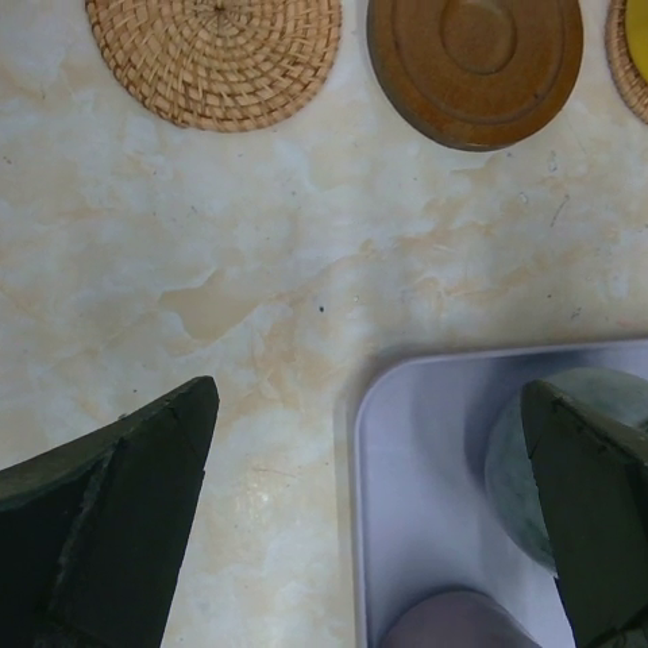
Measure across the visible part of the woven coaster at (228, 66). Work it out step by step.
True size ≈ 9.4 cm
Edges: (108, 66), (331, 66)
Apparent size = 331 - 108 = 223 px
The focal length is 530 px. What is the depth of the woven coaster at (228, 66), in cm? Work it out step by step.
Depth = focal length × true size / apparent size = 530 × 9.4 / 223 = 22.3 cm
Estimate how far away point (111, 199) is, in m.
0.22
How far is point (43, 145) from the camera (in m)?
0.22
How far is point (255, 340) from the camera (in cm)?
24.4
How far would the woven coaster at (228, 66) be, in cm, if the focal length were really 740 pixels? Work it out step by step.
Depth = focal length × true size / apparent size = 740 × 9.4 / 223 = 31.2 cm
